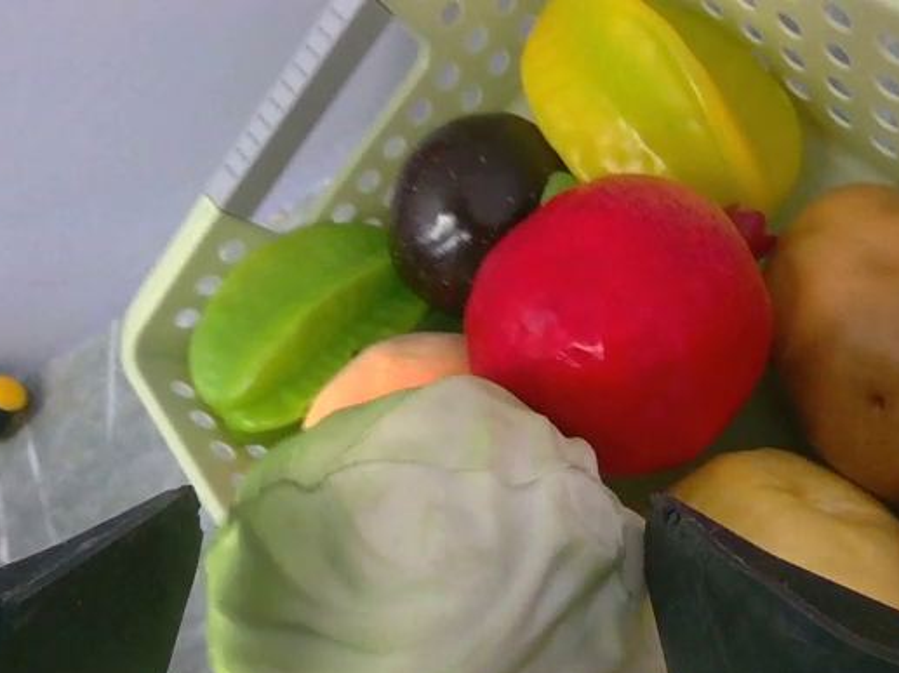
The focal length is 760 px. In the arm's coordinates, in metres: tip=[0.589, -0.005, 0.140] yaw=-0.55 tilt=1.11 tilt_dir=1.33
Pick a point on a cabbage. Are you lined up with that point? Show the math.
Cabbage: at (433, 647)
Spot straight below the gripper: (415, 508)
Offset right in the image ≈ 0.015 m
Offset up in the image ≈ -0.023 m
Image right, in the arm's axes = (cos(yaw), sin(yaw)) = (cos(-0.55), sin(-0.55)) = (0.853, -0.523)
Image up, in the arm's axes = (-sin(yaw), cos(yaw)) = (0.523, 0.853)
Move = offset right * image right + offset up * image up = 0.015 * (0.853, -0.523) + (-0.023) * (0.523, 0.853) = (0.001, -0.027) m
New position = tip + move = (0.589, -0.005) + (0.001, -0.027) = (0.590, -0.032) m
Length of the move = sqrt(0.001^2 + (-0.027)^2) = 0.027 m
Lined up (within 0.02 m)? 0.027 >= 0.02, so no
